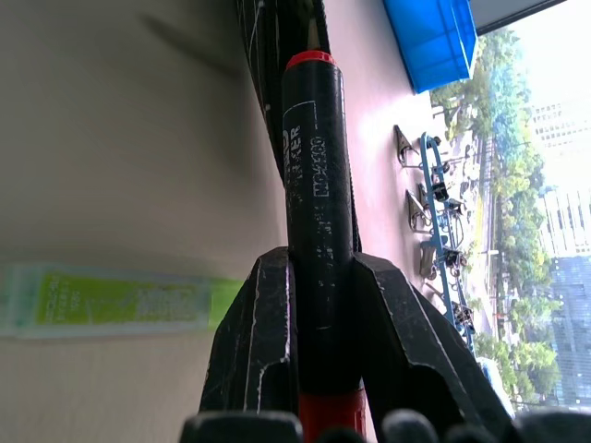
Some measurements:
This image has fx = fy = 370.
<question>Give me the depth of the surface at [125, 296]. Reply in plain English.</question>
<answer>The surface at [125, 296] sits 113 mm from the camera.</answer>
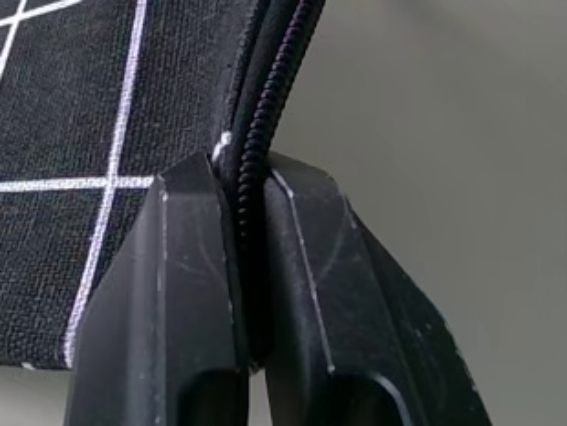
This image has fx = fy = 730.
<question>Give me the depth of the surface at [529, 119]. Reply in plain English.</question>
<answer>The surface at [529, 119] sits 214 mm from the camera.</answer>
